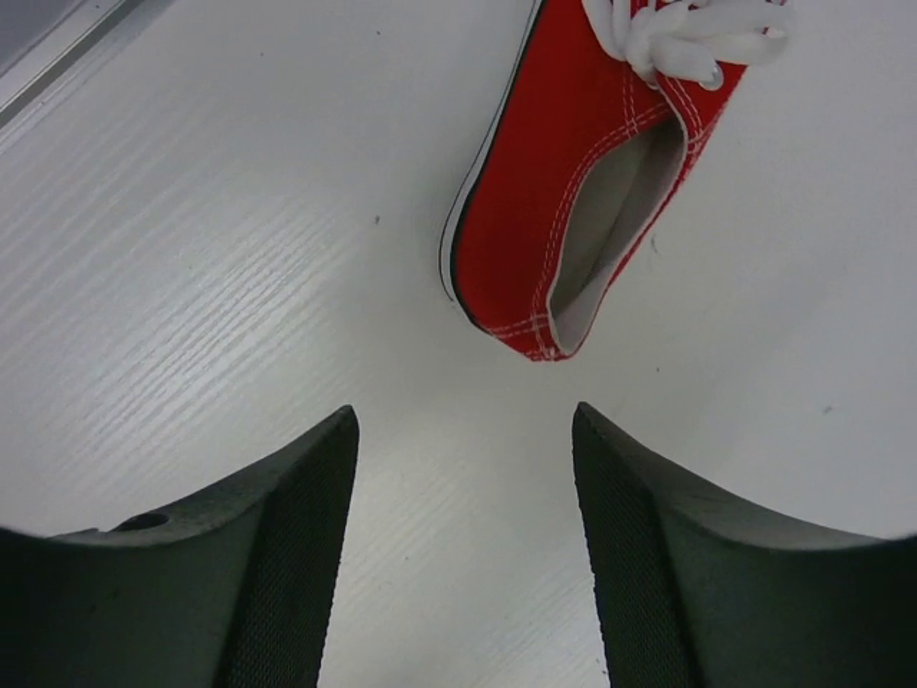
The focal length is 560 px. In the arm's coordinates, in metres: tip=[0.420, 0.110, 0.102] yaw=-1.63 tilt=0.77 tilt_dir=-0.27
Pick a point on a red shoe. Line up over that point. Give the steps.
Red shoe: pixel (622, 85)
Spot straight below the gripper: (420, 363)
Gap right in the picture ≈ 0.065 m
Gap up in the picture ≈ 0.100 m
Picture right, in the arm's axes = (cos(yaw), sin(yaw)) = (cos(-1.63), sin(-1.63)) = (-0.059, -0.998)
Picture up, in the arm's axes = (-sin(yaw), cos(yaw)) = (0.998, -0.059)
Move = gap right · picture right + gap up · picture up = 0.065 · (-0.059, -0.998) + 0.100 · (0.998, -0.059) = (0.096, -0.071) m
New position = tip + move = (0.420, 0.110) + (0.096, -0.071) = (0.516, 0.039) m
Distance to move = √(0.096² + (-0.071)²) = 0.119 m
Lined up to begin with (within 0.02 m)? 0.119 ≥ 0.02, so no
